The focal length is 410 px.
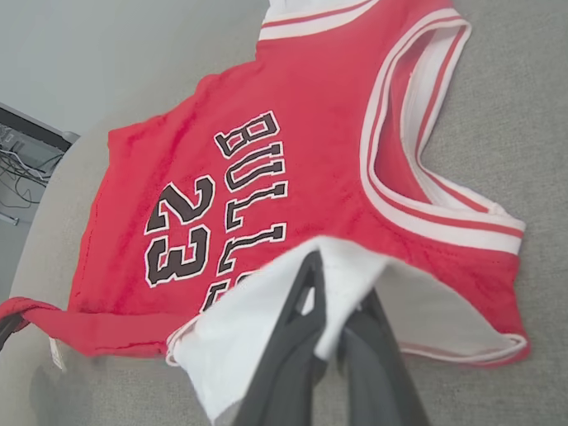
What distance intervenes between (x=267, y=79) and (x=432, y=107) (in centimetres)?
14.7

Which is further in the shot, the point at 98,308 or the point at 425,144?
the point at 98,308

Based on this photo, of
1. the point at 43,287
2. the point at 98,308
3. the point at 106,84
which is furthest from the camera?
the point at 106,84

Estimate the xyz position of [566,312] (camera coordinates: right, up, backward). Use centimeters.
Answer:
(11.4, -4.0, -15.1)

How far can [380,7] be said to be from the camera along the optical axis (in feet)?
0.88

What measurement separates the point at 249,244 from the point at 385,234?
103mm

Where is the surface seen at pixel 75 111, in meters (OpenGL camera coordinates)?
(-0.449, 0.219, -0.931)

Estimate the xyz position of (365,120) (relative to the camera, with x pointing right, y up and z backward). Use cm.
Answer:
(5.0, 5.6, -24.7)

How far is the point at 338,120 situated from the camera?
0.26 metres

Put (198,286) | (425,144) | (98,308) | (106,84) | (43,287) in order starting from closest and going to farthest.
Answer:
(425,144) < (198,286) < (98,308) < (43,287) < (106,84)

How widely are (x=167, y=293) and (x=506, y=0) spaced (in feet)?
1.00

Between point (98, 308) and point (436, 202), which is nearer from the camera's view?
point (436, 202)

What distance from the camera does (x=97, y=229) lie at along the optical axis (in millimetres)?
432

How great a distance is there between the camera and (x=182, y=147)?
0.38 metres

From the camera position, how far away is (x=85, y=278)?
1.366 feet

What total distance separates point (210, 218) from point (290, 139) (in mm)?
88

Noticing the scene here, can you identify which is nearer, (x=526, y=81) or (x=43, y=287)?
(x=526, y=81)

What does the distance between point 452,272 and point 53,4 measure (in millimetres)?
798

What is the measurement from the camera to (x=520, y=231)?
0.17 metres

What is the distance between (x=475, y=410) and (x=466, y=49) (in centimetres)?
19.3

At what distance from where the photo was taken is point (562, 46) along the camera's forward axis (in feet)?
0.62

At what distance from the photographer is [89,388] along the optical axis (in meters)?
0.39

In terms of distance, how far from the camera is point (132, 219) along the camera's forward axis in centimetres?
38.7
